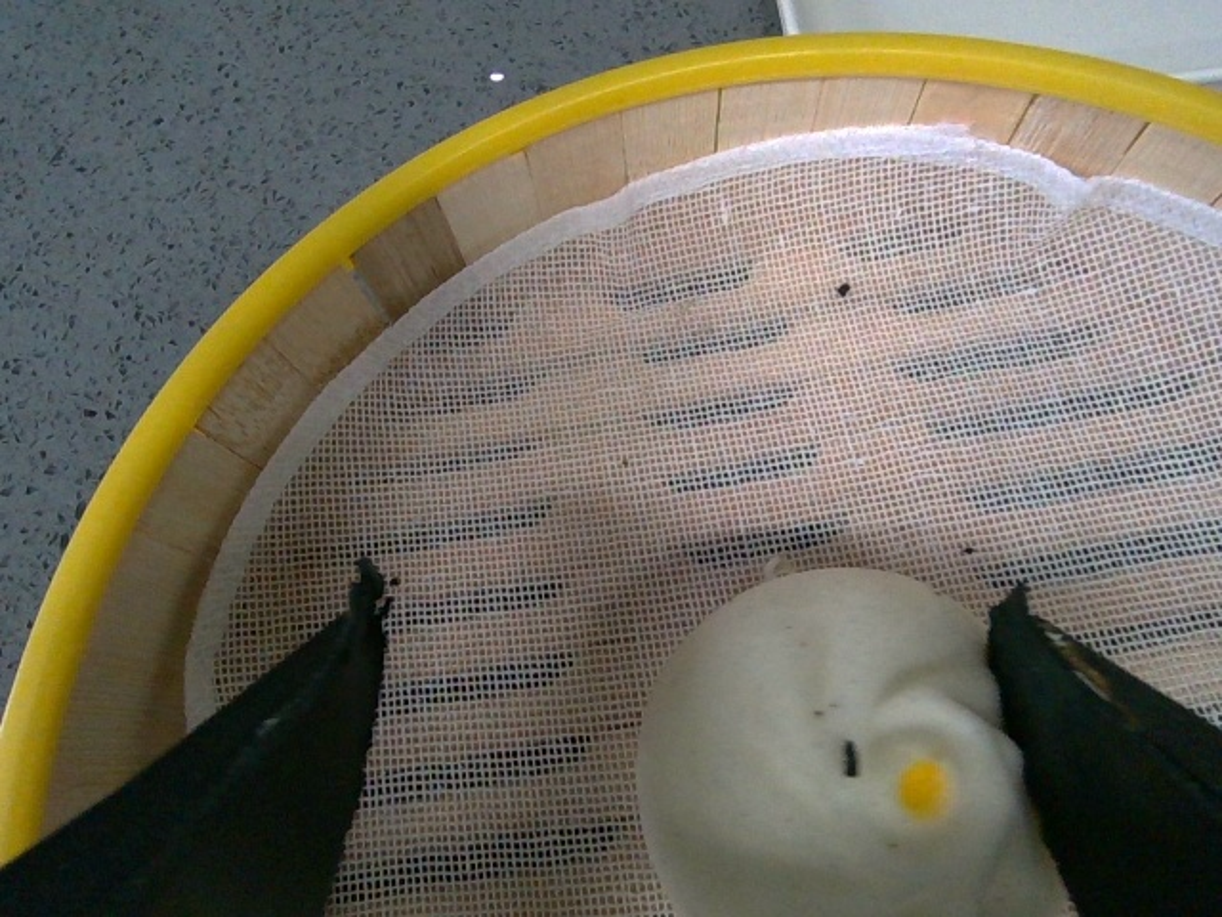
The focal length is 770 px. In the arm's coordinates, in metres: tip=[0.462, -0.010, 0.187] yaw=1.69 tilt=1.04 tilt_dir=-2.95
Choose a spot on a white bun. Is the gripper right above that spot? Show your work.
White bun: at (860, 747)
Spot straight below the gripper: (676, 630)
Gap right in the image ≈ 0.020 m
Gap up in the image ≈ -0.017 m
Image right, in the arm's axes = (cos(yaw), sin(yaw)) = (cos(1.69), sin(1.69)) = (-0.119, 0.993)
Image up, in the arm's axes = (-sin(yaw), cos(yaw)) = (-0.993, -0.119)
Move = gap right · image right + gap up · image up = 0.020 · (-0.119, 0.993) + (-0.017) · (-0.993, -0.119) = (0.015, 0.022) m
Goal = tip + move = (0.462, -0.010) + (0.015, 0.022) = (0.477, 0.012) m
Distance to move = √(0.015² + 0.022²) = 0.027 m
Lined up (within 0.02 m)? 0.027 ≥ 0.02, so no
